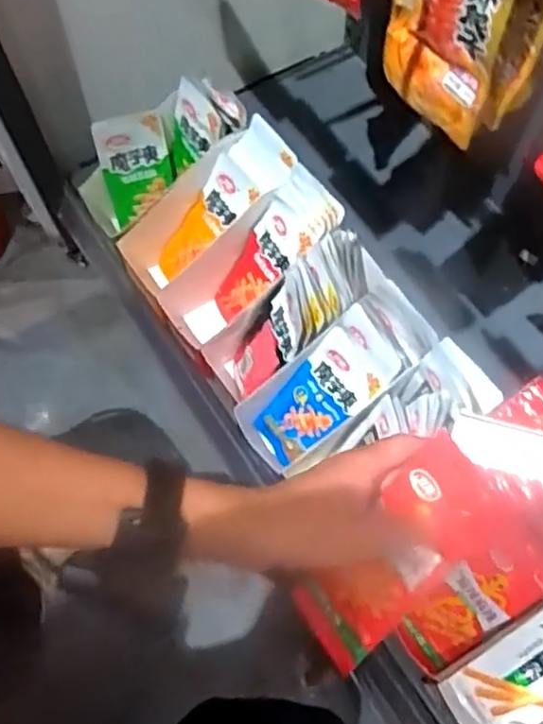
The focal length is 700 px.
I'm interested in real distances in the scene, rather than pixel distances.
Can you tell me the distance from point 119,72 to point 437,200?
40.3 centimetres

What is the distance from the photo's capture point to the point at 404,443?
43.2 cm

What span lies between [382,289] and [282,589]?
0.357 meters

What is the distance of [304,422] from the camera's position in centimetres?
64.7

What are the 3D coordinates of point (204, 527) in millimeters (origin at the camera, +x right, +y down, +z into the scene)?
(-34, 90, 374)

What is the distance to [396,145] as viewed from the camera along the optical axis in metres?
0.845

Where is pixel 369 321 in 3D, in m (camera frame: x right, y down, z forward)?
(0.085, -0.032, 0.583)

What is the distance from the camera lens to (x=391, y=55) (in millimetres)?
380

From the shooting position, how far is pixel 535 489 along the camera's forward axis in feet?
1.736

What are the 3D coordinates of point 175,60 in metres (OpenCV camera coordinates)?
(-0.108, -0.351, 0.848)

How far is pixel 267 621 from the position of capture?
2.408 ft

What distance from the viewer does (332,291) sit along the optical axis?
593mm

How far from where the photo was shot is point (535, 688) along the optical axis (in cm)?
54.9

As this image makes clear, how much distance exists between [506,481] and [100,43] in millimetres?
657

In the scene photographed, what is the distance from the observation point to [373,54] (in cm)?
87.4

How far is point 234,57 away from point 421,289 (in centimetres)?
35.7

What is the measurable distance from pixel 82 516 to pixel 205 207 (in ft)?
1.403

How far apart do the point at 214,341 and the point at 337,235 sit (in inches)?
6.02
